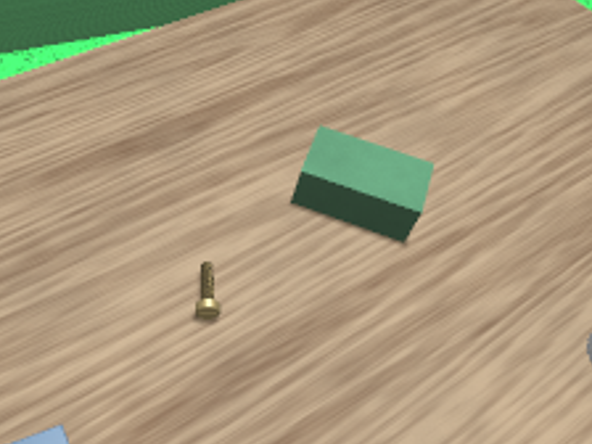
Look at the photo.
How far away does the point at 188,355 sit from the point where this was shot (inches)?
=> It's about 11.1 inches away.
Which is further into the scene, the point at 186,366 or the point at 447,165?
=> The point at 447,165 is more distant.
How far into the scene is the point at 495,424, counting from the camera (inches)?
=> Close to 11.7 inches.
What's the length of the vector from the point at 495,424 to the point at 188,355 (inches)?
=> About 5.3 inches, straight-line.
